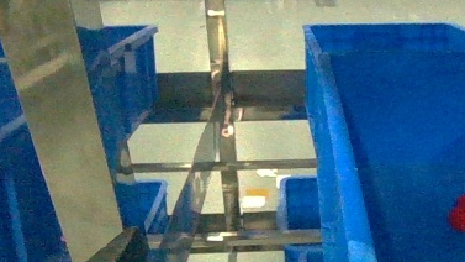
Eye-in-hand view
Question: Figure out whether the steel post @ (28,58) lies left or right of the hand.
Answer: left

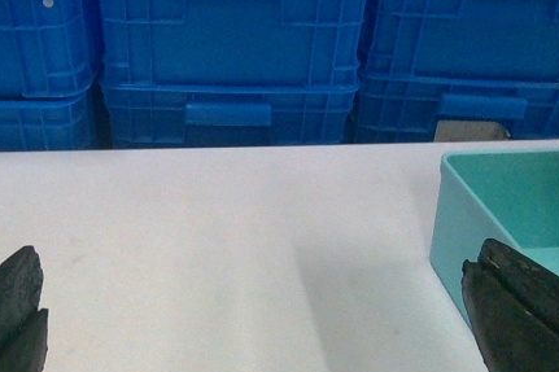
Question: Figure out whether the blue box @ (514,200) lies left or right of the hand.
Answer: right

